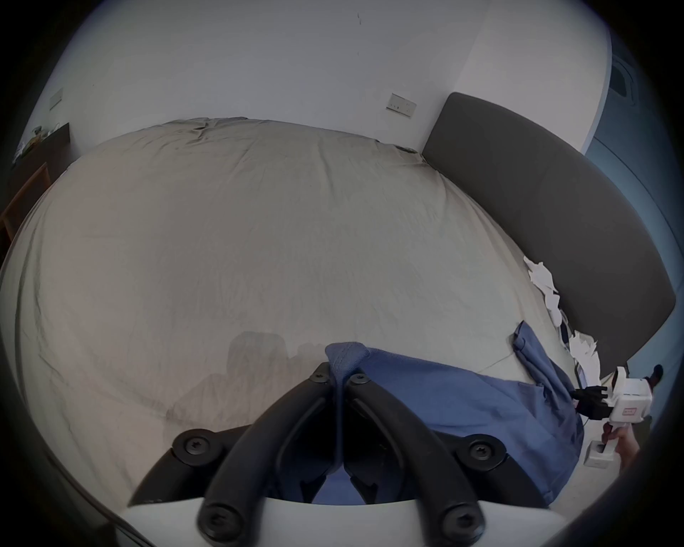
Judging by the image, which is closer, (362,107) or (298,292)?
(298,292)

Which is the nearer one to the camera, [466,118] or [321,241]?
[321,241]

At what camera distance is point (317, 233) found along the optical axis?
29.3 centimetres

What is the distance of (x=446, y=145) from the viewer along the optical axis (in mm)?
881

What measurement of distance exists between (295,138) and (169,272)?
0.638 m

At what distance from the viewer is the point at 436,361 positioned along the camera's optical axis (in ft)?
0.693

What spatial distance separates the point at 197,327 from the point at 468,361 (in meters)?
0.322

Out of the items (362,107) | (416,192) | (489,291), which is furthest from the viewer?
(362,107)

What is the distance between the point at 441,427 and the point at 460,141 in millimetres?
1178

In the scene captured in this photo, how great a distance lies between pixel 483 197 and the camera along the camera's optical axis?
29.21 inches

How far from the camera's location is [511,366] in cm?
23.5

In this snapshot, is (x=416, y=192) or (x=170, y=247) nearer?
(x=170, y=247)

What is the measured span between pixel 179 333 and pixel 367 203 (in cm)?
38.7

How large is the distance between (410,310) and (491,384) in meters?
0.161

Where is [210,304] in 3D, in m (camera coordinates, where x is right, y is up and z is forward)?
(-0.134, -0.031, 0.177)

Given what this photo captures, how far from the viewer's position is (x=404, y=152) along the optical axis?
980 millimetres

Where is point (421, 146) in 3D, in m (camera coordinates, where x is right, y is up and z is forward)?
(0.500, 0.811, 1.063)

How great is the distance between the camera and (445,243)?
1.317 feet

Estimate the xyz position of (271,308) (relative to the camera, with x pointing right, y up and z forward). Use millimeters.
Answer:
(-72, -35, 198)

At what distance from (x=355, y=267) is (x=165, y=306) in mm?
234

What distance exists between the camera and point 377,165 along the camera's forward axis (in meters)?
0.614

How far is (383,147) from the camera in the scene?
880 millimetres

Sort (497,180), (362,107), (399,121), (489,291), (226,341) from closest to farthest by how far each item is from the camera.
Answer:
(226,341)
(489,291)
(497,180)
(362,107)
(399,121)
